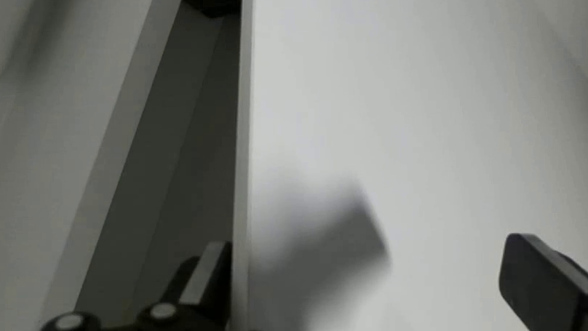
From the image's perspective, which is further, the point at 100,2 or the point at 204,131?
the point at 204,131

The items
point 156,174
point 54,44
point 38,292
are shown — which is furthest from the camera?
point 156,174

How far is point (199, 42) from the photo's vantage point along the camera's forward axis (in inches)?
24.76

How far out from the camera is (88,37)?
38.0 cm

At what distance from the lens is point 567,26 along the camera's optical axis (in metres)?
0.65

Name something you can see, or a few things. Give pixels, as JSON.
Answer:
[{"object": "white cupboard door", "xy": [425, 108]}]

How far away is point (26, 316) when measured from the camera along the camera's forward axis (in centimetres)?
27.2

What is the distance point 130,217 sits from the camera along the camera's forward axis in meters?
0.56

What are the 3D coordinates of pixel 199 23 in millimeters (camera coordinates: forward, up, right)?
(625, 177, -119)

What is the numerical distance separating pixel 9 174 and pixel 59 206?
0.15 meters

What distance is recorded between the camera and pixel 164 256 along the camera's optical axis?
0.55 metres

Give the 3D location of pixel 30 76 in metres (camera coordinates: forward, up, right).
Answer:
(0.475, 0.086, -0.256)

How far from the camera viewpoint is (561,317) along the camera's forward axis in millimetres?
133

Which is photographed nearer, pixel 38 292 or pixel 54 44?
pixel 38 292

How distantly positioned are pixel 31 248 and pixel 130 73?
129 mm

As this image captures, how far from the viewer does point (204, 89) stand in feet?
2.05

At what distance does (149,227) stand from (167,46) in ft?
0.71

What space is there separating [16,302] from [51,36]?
0.28 metres
